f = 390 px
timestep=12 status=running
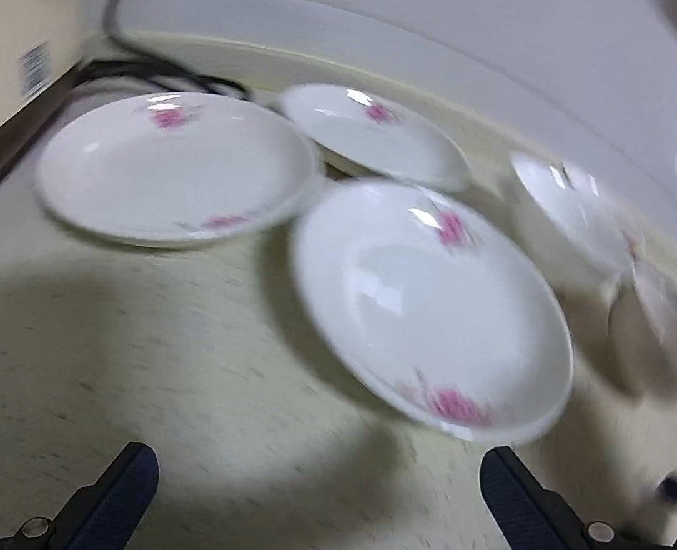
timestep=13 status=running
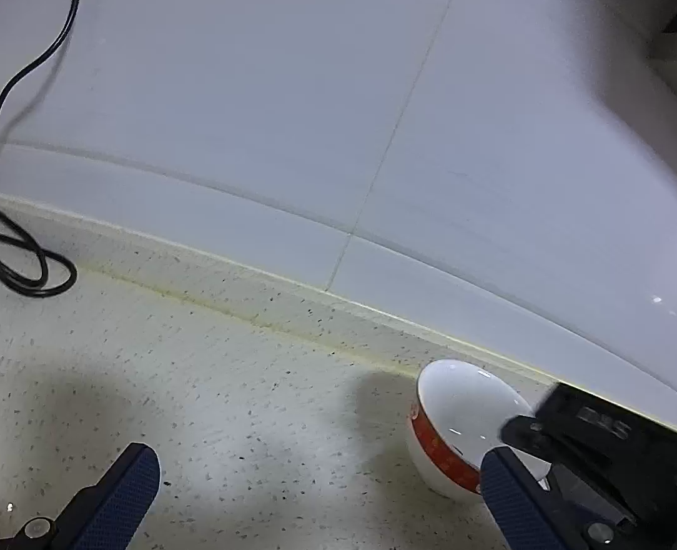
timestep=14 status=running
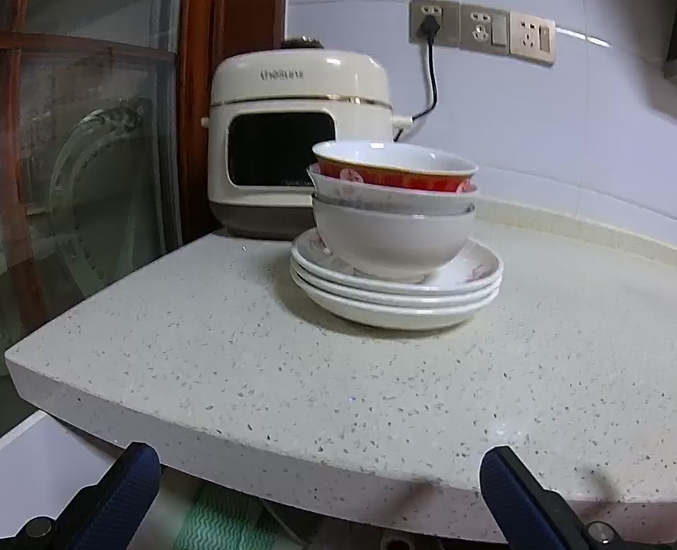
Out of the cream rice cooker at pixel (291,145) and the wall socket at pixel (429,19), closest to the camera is the cream rice cooker.
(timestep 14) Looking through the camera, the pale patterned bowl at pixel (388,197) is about 20.2 cm away.
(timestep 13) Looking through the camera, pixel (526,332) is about 33.0 cm away.
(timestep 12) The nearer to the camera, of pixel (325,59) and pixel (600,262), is pixel (600,262).
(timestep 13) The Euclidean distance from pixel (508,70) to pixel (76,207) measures 36.7 cm.
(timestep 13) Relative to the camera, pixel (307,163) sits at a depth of 27.4 cm.
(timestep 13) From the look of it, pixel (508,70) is 23.8 cm from the camera.
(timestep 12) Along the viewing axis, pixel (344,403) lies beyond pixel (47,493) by 6.1 cm.
